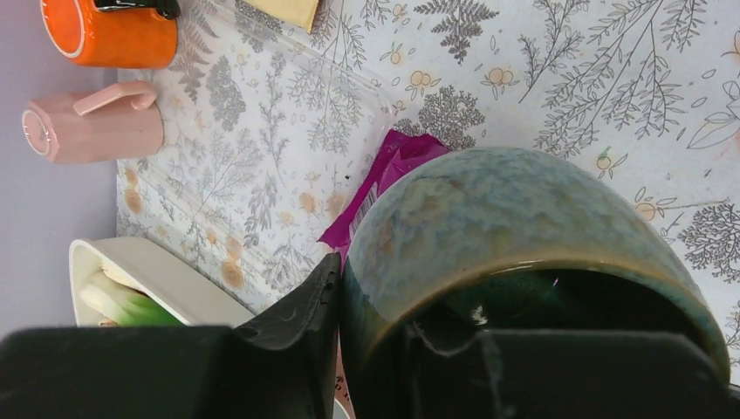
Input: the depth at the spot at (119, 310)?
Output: about 511 mm
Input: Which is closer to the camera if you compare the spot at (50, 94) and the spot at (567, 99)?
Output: the spot at (567, 99)
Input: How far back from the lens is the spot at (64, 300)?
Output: about 582 mm
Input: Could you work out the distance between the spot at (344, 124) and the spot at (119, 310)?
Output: about 424 mm
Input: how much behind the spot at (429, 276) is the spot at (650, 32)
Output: about 130 mm
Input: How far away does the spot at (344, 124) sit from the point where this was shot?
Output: about 336 mm
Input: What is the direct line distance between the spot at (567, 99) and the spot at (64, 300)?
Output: about 730 mm
